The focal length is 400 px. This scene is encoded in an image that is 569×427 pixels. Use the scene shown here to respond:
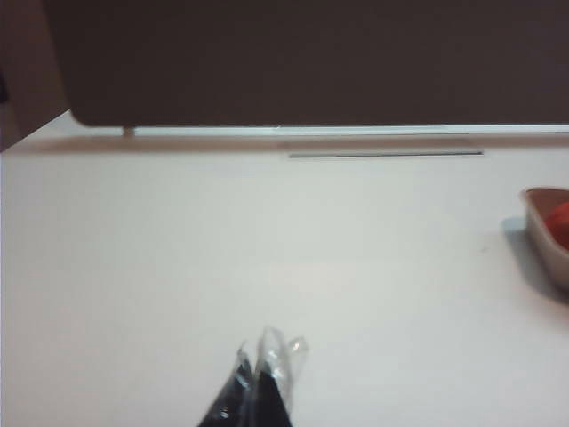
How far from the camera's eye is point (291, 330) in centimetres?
34.2

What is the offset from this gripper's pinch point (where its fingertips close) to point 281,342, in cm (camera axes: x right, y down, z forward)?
(0.1, 6.6, 23.3)

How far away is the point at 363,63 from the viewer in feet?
2.544

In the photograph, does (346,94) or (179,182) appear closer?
(179,182)

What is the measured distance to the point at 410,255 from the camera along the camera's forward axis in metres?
0.447

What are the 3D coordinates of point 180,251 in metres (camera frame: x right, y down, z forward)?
(-0.123, 0.040, 0.445)

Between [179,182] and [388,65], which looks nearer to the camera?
[179,182]

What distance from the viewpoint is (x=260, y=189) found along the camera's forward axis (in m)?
0.592

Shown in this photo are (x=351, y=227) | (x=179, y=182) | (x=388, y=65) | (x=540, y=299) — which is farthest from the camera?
(x=388, y=65)

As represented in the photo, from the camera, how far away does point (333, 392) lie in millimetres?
289

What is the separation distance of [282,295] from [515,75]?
2.386ft

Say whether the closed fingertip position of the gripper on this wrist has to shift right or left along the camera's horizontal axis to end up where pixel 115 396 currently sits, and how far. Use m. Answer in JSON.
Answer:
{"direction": "left", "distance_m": 0.114}

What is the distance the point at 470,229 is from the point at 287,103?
447 mm

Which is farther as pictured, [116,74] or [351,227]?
[116,74]

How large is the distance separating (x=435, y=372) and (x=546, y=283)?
7.34 inches

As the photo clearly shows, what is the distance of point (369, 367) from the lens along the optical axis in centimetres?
30.9

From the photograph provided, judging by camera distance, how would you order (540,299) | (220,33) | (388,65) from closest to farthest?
(540,299)
(220,33)
(388,65)

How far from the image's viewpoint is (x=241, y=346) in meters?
0.326

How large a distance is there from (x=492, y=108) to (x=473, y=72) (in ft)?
0.315

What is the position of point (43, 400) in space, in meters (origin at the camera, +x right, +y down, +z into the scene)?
(-0.171, 0.128, 0.278)

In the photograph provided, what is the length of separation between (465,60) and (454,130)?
145mm

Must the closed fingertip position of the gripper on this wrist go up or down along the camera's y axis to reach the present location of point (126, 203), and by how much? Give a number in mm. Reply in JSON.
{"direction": "up", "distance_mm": 53}

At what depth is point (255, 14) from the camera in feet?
2.339

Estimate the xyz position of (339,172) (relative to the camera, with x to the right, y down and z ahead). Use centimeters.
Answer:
(7.7, -6.9, 65.8)

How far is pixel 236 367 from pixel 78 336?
0.448 feet

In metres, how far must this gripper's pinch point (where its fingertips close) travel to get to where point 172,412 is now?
0.214

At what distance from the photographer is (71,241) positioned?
459mm
